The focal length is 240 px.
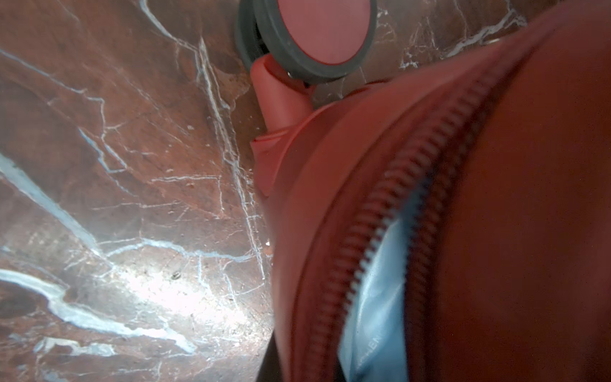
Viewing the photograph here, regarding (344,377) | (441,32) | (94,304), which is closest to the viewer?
(344,377)

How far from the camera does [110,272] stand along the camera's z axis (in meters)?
0.133

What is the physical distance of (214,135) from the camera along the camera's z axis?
0.451 feet

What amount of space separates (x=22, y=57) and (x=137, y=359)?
0.527 feet

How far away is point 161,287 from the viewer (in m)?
0.145

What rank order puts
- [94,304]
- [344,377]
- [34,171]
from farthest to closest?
[94,304], [34,171], [344,377]

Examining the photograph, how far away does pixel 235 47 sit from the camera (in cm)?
13.2

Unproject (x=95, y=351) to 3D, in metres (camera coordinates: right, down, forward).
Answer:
(-0.124, 0.088, 0.139)

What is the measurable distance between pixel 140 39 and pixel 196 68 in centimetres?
2.6

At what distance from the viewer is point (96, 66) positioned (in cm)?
11.2

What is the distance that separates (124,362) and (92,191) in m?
0.102

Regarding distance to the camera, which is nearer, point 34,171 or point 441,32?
point 34,171

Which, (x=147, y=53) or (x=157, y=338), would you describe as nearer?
(x=147, y=53)

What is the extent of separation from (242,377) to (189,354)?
4.6 centimetres

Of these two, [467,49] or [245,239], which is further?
[467,49]

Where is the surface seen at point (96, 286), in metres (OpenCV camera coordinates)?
(-0.116, 0.050, 0.132)

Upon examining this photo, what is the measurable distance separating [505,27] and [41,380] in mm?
390

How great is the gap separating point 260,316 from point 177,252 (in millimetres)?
75

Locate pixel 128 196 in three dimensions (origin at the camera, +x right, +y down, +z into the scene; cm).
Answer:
(-9.5, 0.3, 12.8)

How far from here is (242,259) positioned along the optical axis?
0.526 ft

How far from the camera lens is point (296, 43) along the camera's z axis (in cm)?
9.7

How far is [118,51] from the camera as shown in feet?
0.374

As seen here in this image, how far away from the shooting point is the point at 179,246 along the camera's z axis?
144 mm
